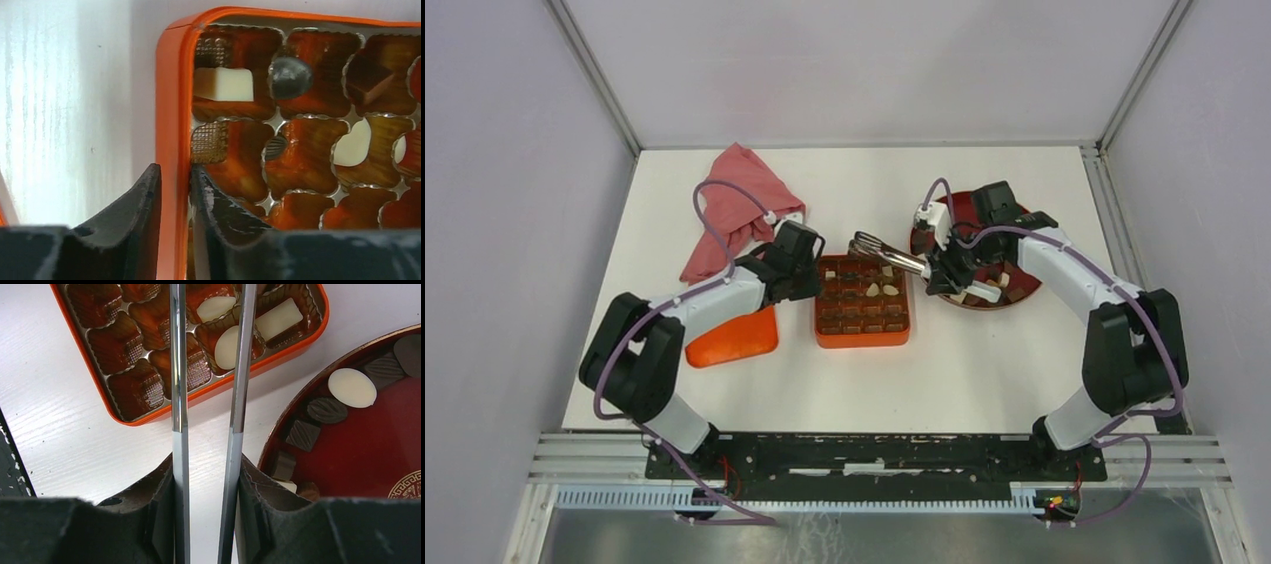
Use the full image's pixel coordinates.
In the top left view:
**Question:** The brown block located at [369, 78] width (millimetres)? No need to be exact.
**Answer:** Approx. 23 millimeters

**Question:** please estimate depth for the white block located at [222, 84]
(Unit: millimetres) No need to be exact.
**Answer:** Approx. 151 millimeters

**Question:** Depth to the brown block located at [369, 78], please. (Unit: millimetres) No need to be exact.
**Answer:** Approx. 176 millimeters

